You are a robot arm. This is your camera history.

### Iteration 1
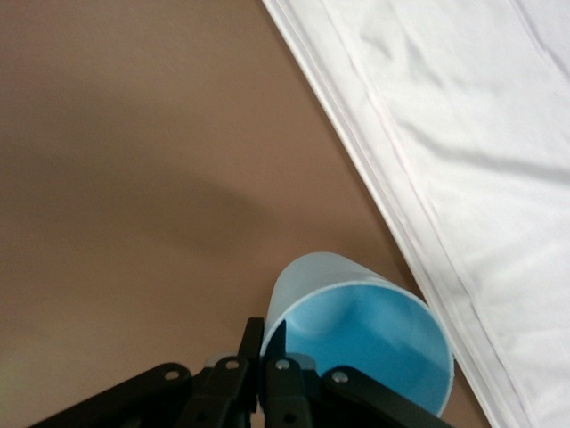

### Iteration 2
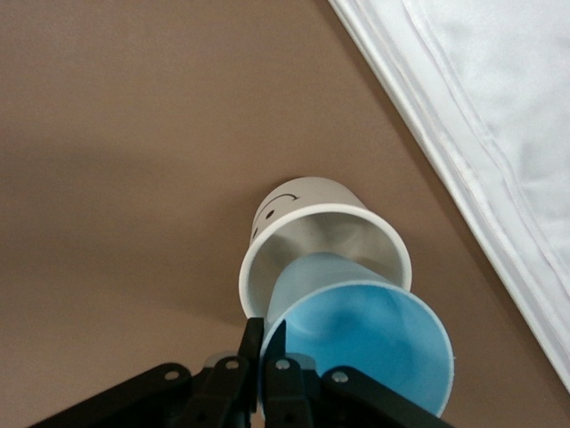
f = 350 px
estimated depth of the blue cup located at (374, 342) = 18.9 centimetres
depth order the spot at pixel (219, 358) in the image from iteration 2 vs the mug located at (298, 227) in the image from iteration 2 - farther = the mug located at (298, 227) in the image from iteration 2
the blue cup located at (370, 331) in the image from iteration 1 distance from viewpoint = 21.5 centimetres
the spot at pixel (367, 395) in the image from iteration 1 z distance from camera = 10.0 centimetres
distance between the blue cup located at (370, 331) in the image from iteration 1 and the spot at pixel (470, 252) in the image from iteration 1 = 15.8 centimetres
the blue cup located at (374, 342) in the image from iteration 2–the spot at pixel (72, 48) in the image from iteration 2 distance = 26.4 centimetres
